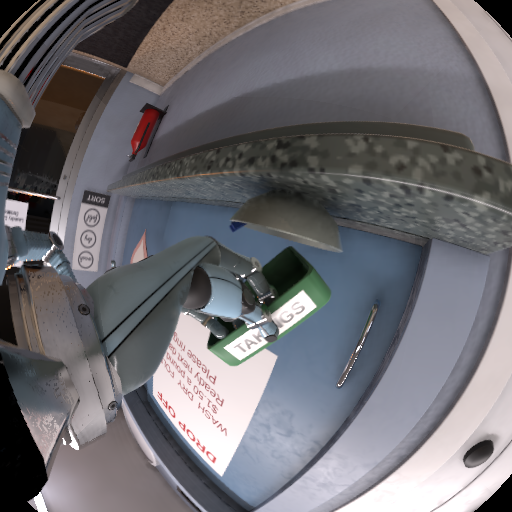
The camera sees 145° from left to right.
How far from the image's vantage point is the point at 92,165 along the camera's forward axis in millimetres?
1063

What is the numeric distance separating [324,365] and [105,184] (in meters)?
1.724

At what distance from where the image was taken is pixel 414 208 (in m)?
0.133

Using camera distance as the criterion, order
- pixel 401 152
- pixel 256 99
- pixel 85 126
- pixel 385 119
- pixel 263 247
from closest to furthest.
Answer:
pixel 401 152, pixel 385 119, pixel 263 247, pixel 256 99, pixel 85 126

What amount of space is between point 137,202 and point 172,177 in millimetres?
1014

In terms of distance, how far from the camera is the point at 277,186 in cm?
21.9

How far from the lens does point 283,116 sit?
0.366m

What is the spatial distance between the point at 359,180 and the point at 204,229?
1.504ft

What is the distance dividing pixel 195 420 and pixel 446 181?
0.799 metres

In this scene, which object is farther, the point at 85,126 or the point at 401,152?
the point at 85,126

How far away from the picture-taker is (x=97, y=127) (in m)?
0.976

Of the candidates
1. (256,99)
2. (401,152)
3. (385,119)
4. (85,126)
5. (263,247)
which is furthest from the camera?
(85,126)

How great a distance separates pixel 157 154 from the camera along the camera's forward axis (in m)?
0.838

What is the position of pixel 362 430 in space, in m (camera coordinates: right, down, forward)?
(0.155, 0.254, 0.187)

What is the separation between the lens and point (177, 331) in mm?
580

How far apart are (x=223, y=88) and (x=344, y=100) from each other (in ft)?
1.650

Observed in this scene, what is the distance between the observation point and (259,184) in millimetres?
231

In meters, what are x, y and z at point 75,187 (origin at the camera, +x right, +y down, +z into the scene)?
(-1.330, -0.505, 1.012)

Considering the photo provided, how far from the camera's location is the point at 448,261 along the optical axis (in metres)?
0.163

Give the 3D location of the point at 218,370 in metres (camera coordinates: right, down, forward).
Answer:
(-0.094, 0.288, 0.448)

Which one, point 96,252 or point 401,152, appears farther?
point 96,252

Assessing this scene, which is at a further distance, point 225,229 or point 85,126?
point 85,126

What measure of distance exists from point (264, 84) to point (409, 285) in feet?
1.914
